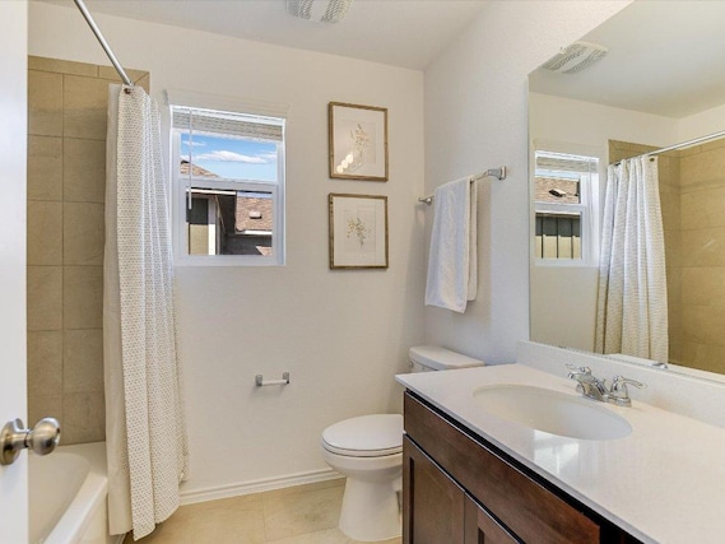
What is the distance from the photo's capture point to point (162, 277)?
63.9 inches

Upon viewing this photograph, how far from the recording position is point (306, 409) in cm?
205

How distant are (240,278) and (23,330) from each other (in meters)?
1.36

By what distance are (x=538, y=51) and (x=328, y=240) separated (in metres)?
1.28

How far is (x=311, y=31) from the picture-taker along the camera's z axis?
1.88 meters

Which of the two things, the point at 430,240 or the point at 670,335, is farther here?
the point at 430,240

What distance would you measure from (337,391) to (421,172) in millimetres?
1421

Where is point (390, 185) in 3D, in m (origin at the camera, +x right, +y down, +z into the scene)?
(0.16, -0.52, 2.23)

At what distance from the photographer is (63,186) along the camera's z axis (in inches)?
65.7

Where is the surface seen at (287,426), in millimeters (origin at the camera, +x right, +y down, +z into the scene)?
(-421, 857, 2018)

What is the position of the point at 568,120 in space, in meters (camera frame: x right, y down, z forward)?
(0.77, -0.57, 1.42)

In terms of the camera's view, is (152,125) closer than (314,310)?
Yes

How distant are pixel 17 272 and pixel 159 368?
3.74 feet

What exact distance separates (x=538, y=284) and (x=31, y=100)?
239 centimetres

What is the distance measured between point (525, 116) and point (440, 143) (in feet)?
2.05

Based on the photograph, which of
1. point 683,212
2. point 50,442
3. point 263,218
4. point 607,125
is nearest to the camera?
point 50,442

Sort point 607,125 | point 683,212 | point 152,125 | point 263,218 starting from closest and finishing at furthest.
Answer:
point 683,212, point 607,125, point 152,125, point 263,218

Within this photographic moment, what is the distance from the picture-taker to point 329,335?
6.88 ft

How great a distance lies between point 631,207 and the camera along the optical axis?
1218 mm

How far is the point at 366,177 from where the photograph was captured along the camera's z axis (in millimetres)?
2156

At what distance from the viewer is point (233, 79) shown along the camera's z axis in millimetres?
1928

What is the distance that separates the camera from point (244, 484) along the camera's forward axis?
6.33ft

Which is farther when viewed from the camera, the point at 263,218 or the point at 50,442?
the point at 263,218
